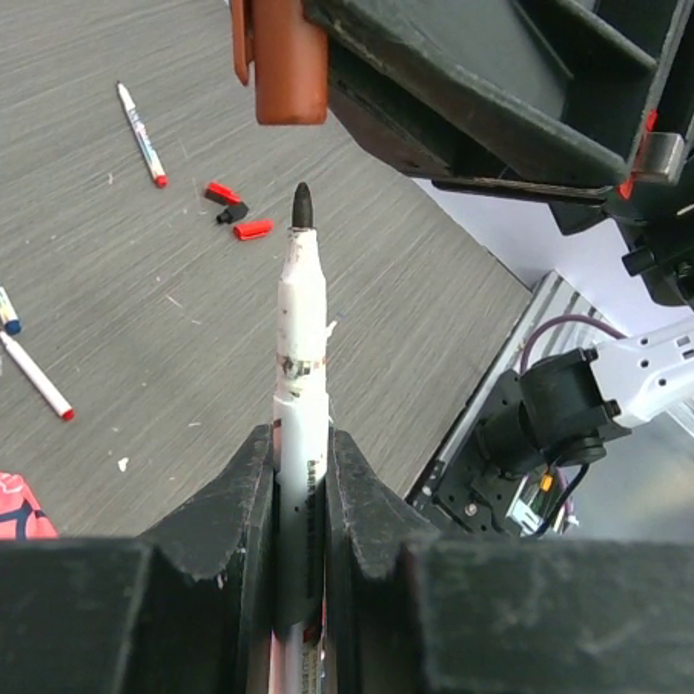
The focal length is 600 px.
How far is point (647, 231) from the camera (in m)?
0.241
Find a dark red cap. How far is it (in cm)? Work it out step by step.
Location: (287, 69)
Opposite edges: (234, 62), (327, 62)
Span in the image = 327 − 234 = 93 px
Real span ≈ 1.4 cm
Depth = focal length × real span / span in the image = 600 × 1.4 / 93 = 9.0 cm
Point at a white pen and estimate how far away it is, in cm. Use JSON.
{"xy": [301, 330], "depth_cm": 9.8}
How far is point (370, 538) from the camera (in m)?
0.081
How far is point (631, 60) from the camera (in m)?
0.116
